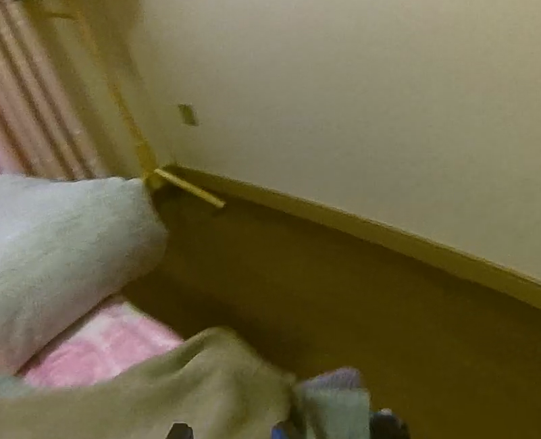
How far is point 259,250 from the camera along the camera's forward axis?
160.6 centimetres

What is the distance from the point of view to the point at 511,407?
93.2cm

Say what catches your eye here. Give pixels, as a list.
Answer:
- beige garment (92, 427)
- pale blue-grey cloth (336, 414)

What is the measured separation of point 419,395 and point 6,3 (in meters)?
1.654

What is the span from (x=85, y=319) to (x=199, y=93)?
3.901 feet

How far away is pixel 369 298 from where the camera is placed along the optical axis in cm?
131.5

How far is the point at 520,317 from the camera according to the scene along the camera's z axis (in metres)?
1.118

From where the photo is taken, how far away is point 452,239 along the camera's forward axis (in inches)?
49.80

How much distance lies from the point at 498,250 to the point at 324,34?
0.674 m

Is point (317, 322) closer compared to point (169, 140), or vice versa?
point (317, 322)

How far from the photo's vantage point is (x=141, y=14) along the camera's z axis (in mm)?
1601

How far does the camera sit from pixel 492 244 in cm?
117.3

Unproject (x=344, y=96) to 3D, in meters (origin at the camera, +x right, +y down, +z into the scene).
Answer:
(0.190, -0.316, 1.263)

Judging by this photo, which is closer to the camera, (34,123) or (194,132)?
(34,123)

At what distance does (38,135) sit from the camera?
1.593 m

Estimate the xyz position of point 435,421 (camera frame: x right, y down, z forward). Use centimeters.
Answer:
(35.5, 40.6, 96.0)

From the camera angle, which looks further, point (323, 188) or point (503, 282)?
point (323, 188)

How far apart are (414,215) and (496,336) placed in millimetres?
388
